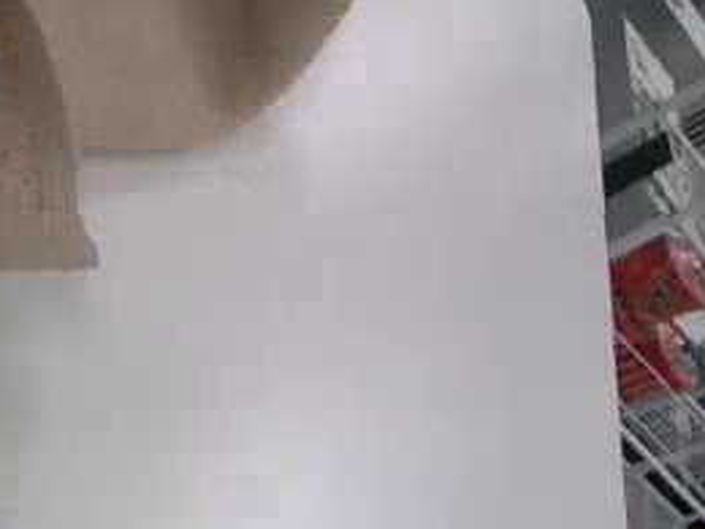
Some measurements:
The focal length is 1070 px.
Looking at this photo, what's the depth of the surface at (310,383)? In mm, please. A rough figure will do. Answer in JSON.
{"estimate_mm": 332}
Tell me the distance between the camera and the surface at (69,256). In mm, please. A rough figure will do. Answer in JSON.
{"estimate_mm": 249}
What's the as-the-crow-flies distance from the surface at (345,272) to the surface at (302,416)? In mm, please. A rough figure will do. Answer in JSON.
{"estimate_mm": 70}
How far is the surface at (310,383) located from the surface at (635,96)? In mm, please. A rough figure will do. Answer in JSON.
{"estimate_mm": 3891}
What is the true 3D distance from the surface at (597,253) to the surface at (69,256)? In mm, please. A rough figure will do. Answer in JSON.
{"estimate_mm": 378}
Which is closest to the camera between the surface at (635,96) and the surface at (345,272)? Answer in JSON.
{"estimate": "surface at (345,272)"}
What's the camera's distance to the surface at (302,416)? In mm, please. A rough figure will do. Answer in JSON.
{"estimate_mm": 322}
